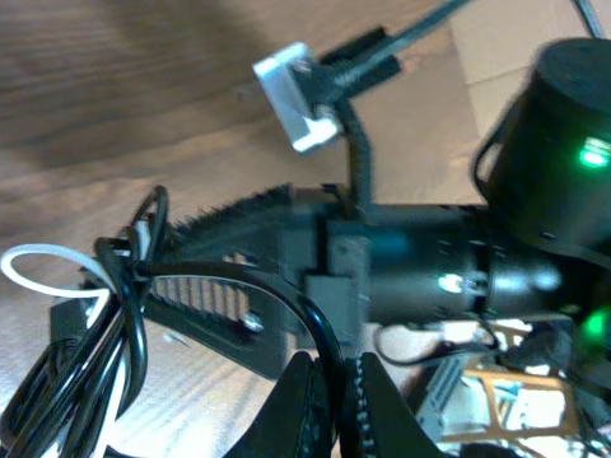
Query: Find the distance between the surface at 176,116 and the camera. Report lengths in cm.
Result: approximately 34.7 centimeters
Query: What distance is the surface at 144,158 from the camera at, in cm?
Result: approximately 32.6 centimeters
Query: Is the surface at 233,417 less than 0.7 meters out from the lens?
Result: yes
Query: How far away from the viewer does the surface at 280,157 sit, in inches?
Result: approximately 16.7 inches
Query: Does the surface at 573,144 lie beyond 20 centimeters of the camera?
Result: no
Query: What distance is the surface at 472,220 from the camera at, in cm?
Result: approximately 17.4 centimeters
